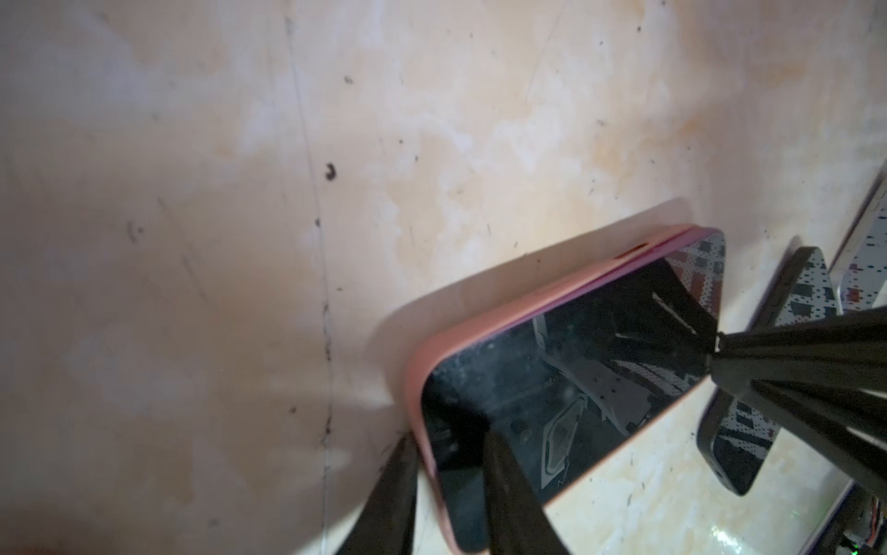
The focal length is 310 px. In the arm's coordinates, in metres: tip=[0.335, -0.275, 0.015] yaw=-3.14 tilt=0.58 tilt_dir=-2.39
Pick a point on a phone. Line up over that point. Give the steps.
Phone: pixel (576, 365)
Going straight down, the gripper lands at: (447, 454)
Gap right in the image ≈ 0.048 m
Gap up in the image ≈ 0.020 m
Image right, in the arm's axes = (cos(yaw), sin(yaw)) = (cos(-3.14), sin(-3.14)) = (-1.000, -0.002)
Image up, in the arm's axes = (-sin(yaw), cos(yaw)) = (0.002, -1.000)
Move = gap right × image right + gap up × image up = 0.048 × (-1.000, -0.002) + 0.020 × (0.002, -1.000) = (-0.048, -0.020) m
Target = tip + move = (0.335, -0.275) + (-0.048, -0.020) = (0.287, -0.295) m
Distance to move = √((-0.048)² + (-0.020)²) = 0.052 m
Lined up to begin with (within 0.02 m)? 0.052 ≥ 0.02, so no
